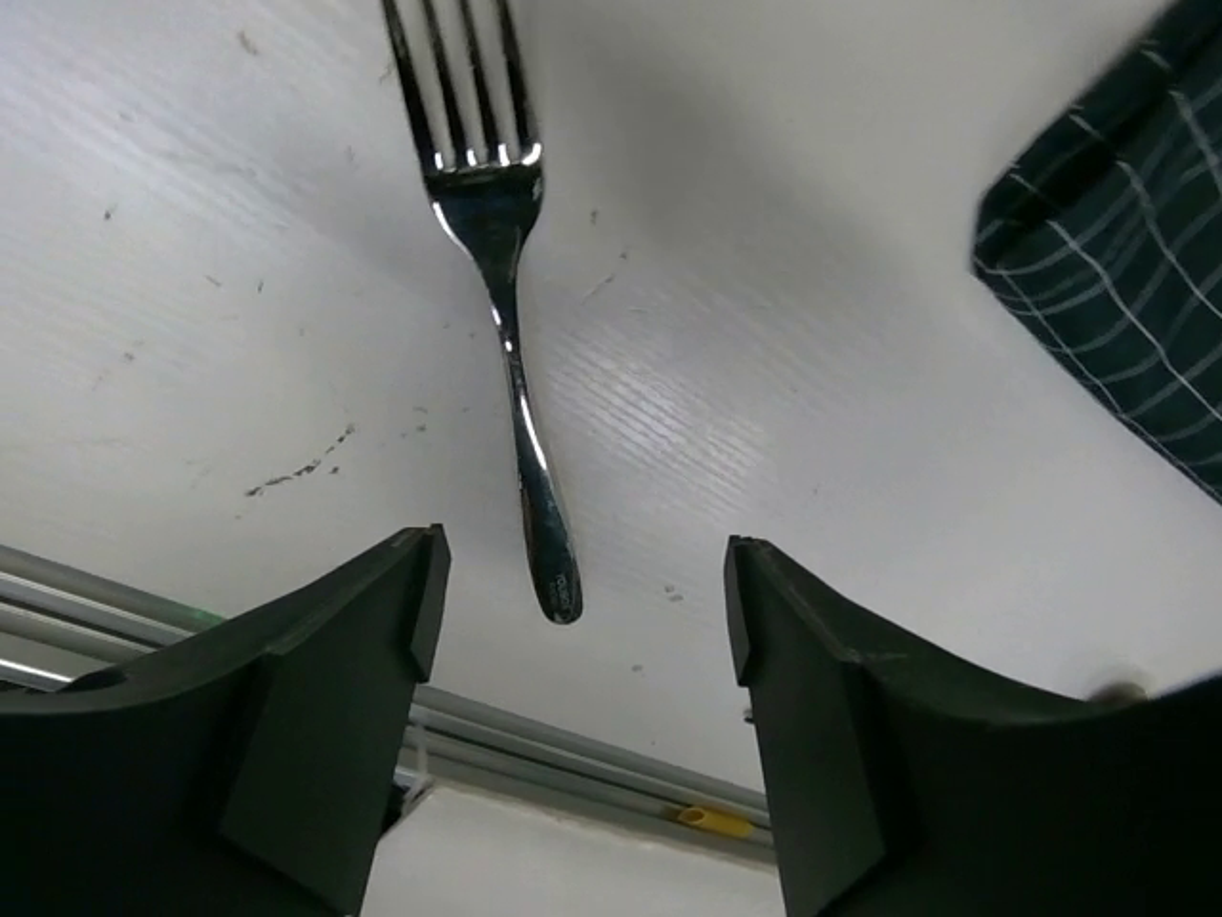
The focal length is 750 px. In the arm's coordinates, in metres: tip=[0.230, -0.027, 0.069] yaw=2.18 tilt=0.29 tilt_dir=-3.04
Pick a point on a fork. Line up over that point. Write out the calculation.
Fork: pixel (506, 325)
Going straight down, the gripper lands at: (557, 392)
Gap right in the image ≈ -0.012 m
Gap up in the image ≈ 0.022 m
Image right, in the arm's axes = (cos(yaw), sin(yaw)) = (cos(2.18), sin(2.18)) = (-0.572, 0.820)
Image up, in the arm's axes = (-sin(yaw), cos(yaw)) = (-0.820, -0.572)
Move = gap right × image right + gap up × image up = -0.012 × (-0.572, 0.820) + 0.022 × (-0.820, -0.572) = (-0.011, -0.022) m
Goal = tip + move = (0.230, -0.027) + (-0.011, -0.022) = (0.219, -0.049) m
Length of the move = √((-0.011)² + (-0.022)²) = 0.025 m
Lined up to begin with (within 0.02 m)? 0.025 ≥ 0.02, so no
